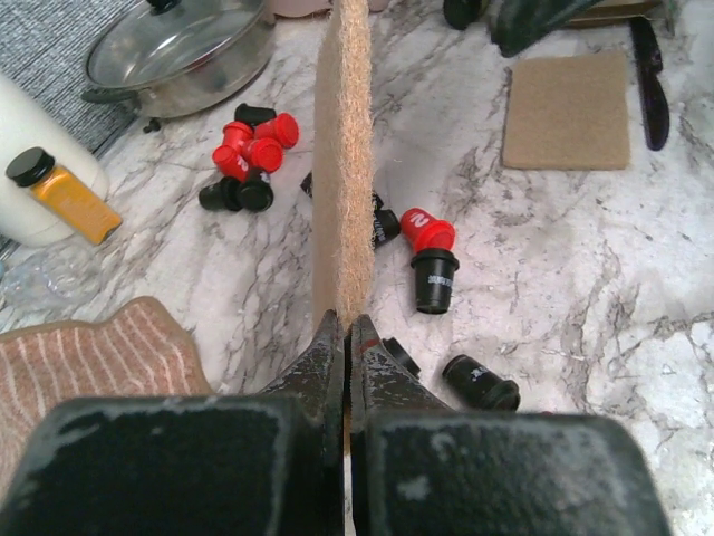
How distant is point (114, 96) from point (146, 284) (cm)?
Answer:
Roughly 24 cm
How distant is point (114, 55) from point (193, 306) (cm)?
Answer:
Roughly 44 cm
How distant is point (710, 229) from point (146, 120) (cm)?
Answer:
Roughly 65 cm
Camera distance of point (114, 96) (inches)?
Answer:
Roughly 20 in
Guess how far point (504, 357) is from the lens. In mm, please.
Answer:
Roughly 299 mm
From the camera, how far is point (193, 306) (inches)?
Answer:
Roughly 16 in
